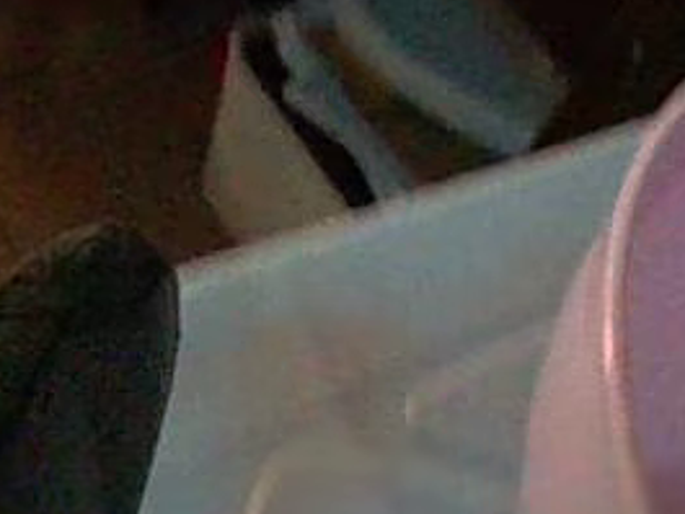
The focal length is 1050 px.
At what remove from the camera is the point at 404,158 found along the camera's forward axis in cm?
81.6

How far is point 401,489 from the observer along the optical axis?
148 mm

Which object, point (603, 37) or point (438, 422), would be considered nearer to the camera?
point (438, 422)

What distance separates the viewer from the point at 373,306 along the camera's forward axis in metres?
0.17

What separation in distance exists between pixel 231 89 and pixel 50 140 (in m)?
0.19

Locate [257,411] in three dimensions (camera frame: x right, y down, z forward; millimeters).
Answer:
(-11, 21, 148)

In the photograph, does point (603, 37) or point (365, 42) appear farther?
point (365, 42)

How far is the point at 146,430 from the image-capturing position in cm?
9.5

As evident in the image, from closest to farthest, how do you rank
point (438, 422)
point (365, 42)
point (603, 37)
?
point (438, 422) < point (603, 37) < point (365, 42)

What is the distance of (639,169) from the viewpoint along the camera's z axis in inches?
4.36

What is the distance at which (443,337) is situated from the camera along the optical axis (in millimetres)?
166

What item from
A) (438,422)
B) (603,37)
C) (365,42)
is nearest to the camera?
(438,422)

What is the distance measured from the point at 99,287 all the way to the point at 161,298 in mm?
11

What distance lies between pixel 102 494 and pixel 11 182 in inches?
35.77

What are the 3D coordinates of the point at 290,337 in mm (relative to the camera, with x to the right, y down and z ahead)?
(-7, 12, 157)

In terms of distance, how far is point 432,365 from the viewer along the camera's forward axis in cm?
16.2

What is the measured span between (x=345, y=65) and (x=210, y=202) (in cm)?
22.5

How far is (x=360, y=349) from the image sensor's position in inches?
6.28

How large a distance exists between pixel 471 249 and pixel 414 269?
0.01 m

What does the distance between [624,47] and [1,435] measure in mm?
296

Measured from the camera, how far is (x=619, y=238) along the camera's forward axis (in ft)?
0.34

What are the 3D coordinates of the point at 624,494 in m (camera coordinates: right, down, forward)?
(0.025, 0.021, 0.092)
